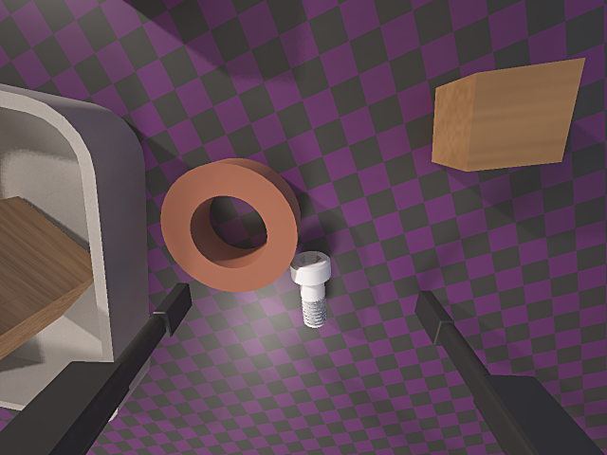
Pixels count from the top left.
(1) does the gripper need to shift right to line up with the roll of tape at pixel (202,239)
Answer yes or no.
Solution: no
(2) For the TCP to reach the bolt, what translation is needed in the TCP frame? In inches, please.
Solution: right 0.2 inches, then up 0.5 inches, then back 0.3 inches
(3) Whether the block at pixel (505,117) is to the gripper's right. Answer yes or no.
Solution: yes
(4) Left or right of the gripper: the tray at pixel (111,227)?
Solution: left
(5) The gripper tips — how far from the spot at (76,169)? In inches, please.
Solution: 4.7 inches
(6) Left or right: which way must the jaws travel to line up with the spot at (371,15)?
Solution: right
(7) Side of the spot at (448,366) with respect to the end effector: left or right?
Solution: right
